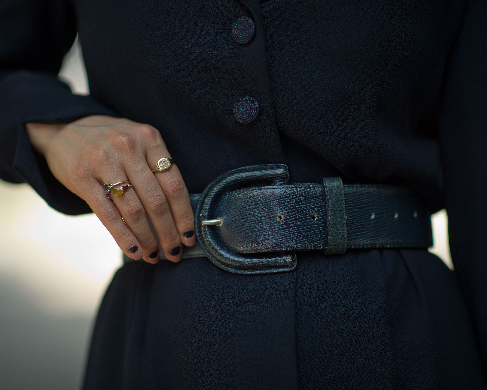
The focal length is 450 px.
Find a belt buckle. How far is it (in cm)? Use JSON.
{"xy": [213, 222], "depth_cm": 33.5}
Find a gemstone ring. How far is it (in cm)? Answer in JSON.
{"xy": [116, 189], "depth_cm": 33.4}
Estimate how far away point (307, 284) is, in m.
0.334
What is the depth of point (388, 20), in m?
0.334
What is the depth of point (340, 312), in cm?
32.7
